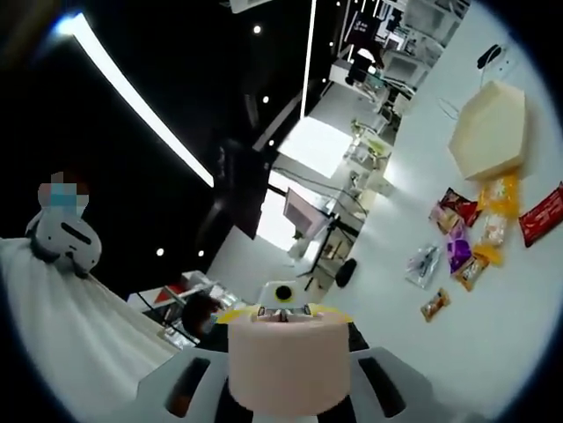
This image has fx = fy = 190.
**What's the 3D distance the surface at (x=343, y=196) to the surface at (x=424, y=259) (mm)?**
2163 mm

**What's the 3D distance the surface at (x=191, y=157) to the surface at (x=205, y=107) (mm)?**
995 mm

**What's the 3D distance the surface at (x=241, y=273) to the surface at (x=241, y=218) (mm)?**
3577 mm

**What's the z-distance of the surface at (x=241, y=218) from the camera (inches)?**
42.4 in

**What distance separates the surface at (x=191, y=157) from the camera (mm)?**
2054 mm

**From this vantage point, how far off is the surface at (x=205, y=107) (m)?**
2.323 m

